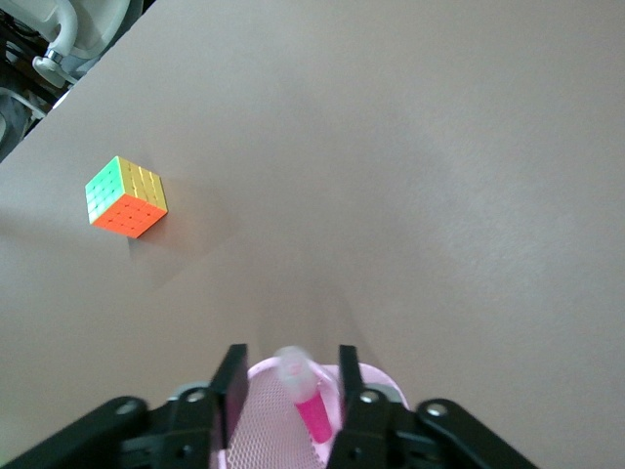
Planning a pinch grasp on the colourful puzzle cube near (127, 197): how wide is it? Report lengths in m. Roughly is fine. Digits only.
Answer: 0.09
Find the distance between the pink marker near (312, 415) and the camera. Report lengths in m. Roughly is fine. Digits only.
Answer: 0.21
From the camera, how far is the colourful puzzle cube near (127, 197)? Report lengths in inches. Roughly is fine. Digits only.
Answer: 16
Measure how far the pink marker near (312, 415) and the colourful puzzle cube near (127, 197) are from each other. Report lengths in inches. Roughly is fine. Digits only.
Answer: 12
